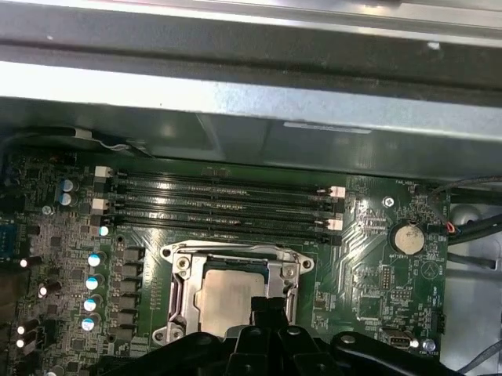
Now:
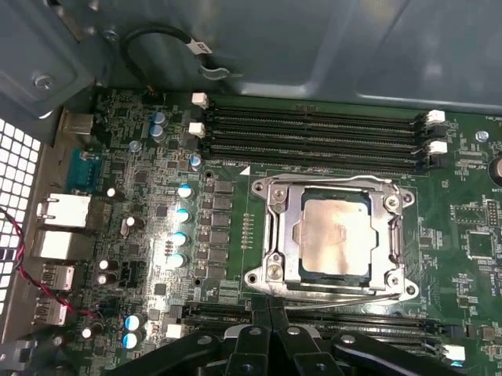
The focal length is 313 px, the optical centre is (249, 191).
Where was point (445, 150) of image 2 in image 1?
[340, 228]
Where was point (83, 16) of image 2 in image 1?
out of view
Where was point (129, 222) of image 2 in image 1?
[45, 289]
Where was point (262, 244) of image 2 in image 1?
[168, 306]
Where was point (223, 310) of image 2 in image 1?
[132, 364]
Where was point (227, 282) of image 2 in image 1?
[137, 338]
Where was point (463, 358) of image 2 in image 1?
out of view
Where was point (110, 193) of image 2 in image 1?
[23, 264]
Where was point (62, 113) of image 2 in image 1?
out of view
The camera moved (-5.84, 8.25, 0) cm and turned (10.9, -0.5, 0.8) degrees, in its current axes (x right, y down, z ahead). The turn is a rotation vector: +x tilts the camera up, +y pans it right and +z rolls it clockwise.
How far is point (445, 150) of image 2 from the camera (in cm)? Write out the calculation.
In image 1: (340, 228)
Lens distortion: small
Without the rotation = (340, 228) rotated by (-10.9, 0.5, -0.8) degrees = (348, 289)
Disparity in y = 289 − 150 = 139 px
Pixels from centre = 289 − 191 = 98 px
Depth = (focal length × move down − pixels from centre × move ahead) ÷ disparity = (313 × 8.25 − 98 × 0) ÷ 139 = (2582.25 − 0) ÷ 139 = 2582.25 ÷ 139 = 18.6 cm
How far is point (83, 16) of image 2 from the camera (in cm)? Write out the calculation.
In image 1: out of view, so can't triangulate
Depth ≈ 14.0 cm
